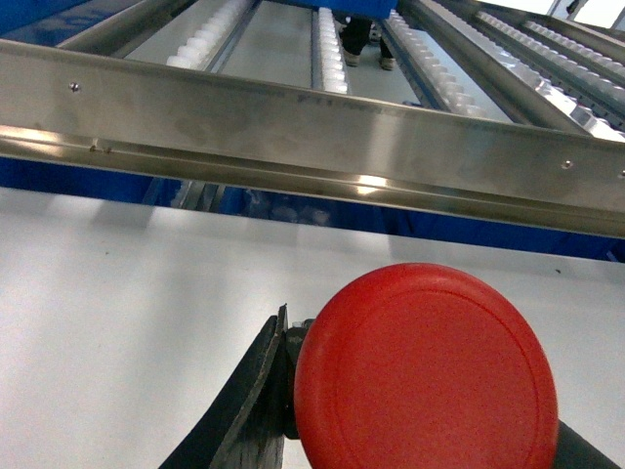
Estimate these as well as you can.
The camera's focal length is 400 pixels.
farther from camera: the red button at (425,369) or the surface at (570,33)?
the surface at (570,33)
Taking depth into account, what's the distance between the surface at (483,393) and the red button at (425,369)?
roughly 0.4in
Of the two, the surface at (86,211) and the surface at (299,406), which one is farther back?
the surface at (86,211)
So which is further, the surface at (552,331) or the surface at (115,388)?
the surface at (552,331)
